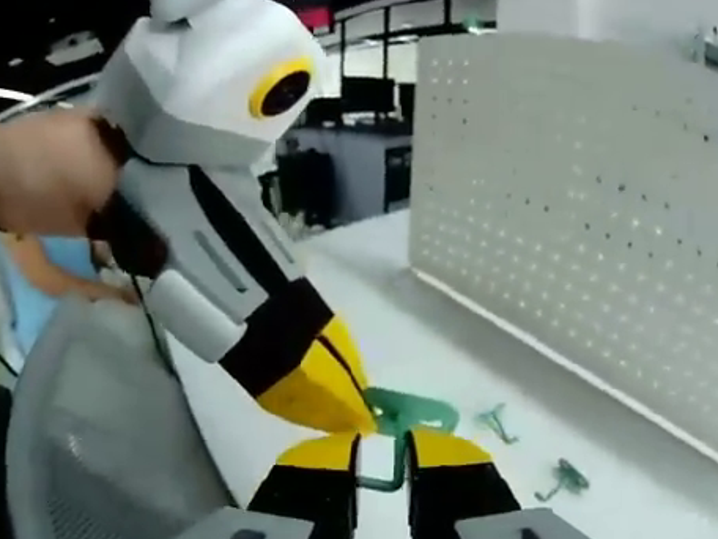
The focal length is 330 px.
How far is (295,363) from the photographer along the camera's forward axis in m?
0.102

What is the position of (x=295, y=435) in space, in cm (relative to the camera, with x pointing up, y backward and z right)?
(-16.2, -29.5, -6.5)

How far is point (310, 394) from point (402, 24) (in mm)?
4836

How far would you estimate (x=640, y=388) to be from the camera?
26.5 centimetres

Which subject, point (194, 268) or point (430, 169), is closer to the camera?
point (194, 268)

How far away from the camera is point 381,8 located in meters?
3.665

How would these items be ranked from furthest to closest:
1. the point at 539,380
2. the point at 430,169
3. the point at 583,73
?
the point at 430,169, the point at 539,380, the point at 583,73

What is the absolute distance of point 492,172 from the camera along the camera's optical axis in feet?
1.209

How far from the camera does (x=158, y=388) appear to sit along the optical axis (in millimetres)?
339

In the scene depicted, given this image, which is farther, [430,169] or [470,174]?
[430,169]

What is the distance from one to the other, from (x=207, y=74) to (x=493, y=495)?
0.444 feet

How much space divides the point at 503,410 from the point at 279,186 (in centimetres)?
279.6

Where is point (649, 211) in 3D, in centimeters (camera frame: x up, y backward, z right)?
(5.6, -22.2, 27.1)

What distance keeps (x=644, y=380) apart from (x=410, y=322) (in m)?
0.317

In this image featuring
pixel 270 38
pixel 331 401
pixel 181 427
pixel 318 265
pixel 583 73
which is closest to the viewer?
pixel 270 38

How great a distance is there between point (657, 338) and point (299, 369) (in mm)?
359

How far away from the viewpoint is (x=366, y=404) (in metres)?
0.123

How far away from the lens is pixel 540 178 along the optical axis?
1.036 ft

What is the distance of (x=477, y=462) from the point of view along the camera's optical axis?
0.252 feet

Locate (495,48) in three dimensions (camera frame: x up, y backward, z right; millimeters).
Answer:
(256, -297, 150)

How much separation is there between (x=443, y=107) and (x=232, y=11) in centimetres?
37.3

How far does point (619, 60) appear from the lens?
192 mm

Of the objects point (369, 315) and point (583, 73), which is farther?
point (369, 315)
